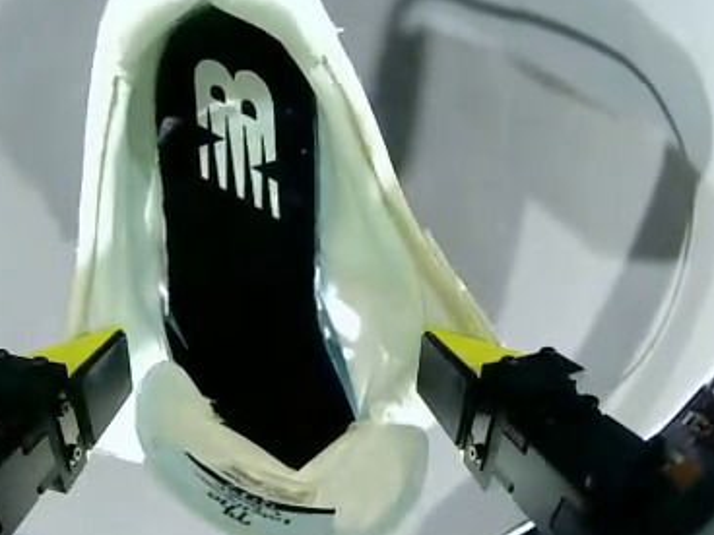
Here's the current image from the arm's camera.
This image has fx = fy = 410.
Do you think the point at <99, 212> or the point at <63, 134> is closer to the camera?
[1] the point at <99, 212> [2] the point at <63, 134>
1
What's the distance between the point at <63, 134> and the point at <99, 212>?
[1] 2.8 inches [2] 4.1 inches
2
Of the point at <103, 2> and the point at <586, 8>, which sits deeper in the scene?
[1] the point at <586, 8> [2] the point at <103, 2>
1
